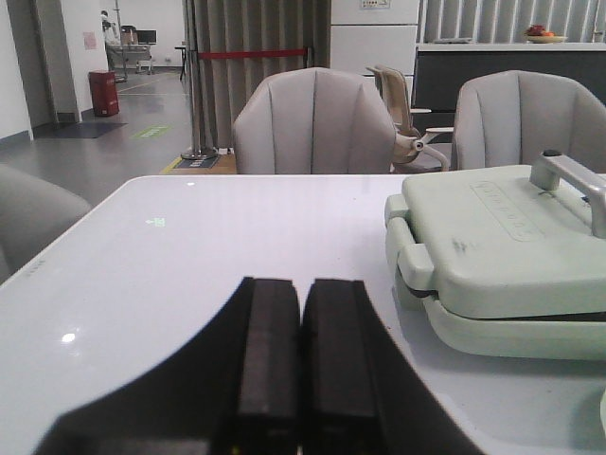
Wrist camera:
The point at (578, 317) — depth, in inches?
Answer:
14.0 inches
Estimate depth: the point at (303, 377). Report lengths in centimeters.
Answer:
8.2 centimeters
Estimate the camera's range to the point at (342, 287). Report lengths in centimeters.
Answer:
11.0 centimeters
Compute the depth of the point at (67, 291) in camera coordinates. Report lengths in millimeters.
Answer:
510 millimeters
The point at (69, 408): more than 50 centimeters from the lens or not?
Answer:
no
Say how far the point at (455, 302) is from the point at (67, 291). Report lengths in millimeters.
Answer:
404 millimeters
